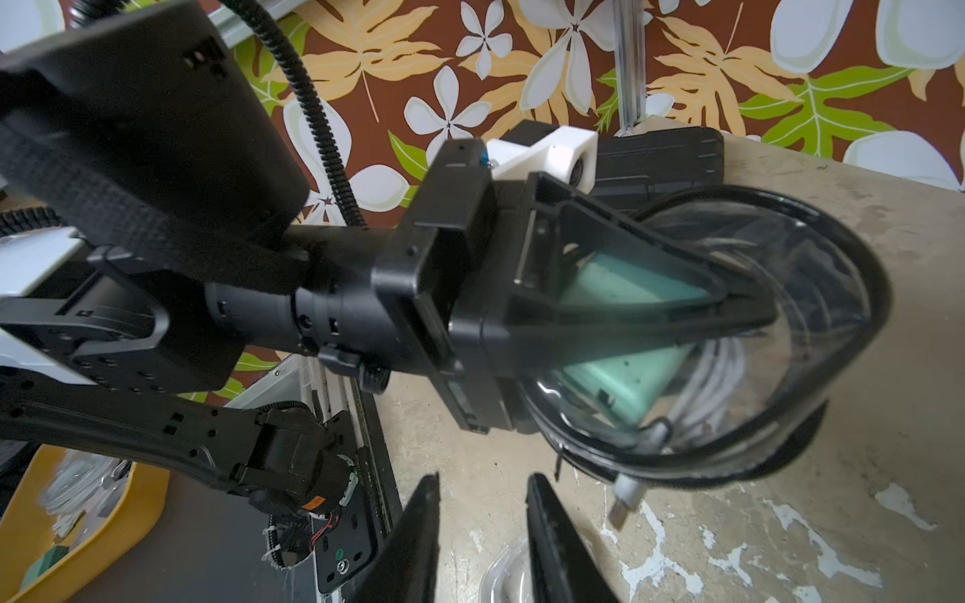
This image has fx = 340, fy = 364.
[request] Does nudging the black-rimmed pouch at pixel (810, 292) toward the left edge of the picture mean closing in on the mint plug at pixel (616, 375) sideways?
[reply] yes
[request] Sweeping sideways from the photo's centre, which direction gets you to the black-rimmed pouch at pixel (810, 292) before you hit the edge, left or right?
[reply] right
